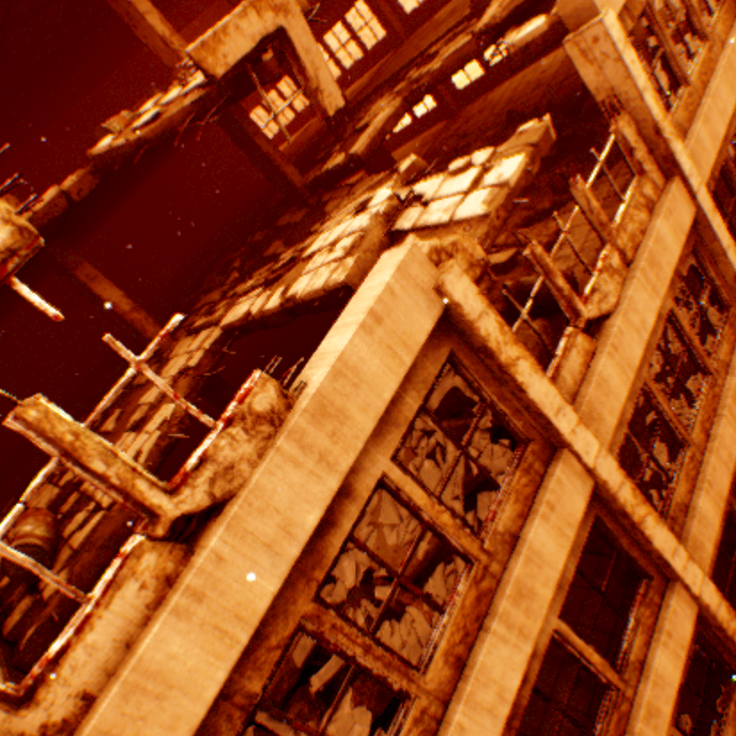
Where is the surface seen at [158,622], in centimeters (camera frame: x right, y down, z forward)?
(-140, 170, 369)

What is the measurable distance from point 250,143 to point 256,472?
1049 cm

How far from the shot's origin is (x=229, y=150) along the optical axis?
2094 centimetres

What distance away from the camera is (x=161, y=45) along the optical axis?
11794 mm

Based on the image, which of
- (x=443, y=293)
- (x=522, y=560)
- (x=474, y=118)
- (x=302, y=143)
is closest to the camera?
(x=443, y=293)

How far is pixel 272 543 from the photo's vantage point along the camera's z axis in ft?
13.9

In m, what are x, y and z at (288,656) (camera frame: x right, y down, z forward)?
(-0.92, 3.31, 6.41)

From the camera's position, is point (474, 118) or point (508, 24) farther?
point (474, 118)

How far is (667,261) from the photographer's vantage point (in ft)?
27.7

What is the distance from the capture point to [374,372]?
499 centimetres

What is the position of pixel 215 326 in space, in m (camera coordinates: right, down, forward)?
(-2.63, -0.70, 9.66)

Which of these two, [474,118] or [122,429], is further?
[474,118]

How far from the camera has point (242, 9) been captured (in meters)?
7.03

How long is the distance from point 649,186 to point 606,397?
3.51 m

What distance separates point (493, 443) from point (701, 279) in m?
5.63

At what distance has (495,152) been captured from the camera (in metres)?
7.39

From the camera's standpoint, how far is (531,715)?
787cm

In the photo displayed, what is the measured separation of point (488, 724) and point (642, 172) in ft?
24.7

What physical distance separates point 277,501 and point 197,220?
57.7 ft

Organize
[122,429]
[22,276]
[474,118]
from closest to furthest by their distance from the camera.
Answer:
[122,429], [22,276], [474,118]

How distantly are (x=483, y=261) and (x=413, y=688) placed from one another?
4253 millimetres

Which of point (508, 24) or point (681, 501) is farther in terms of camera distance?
point (508, 24)

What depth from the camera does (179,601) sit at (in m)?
3.77
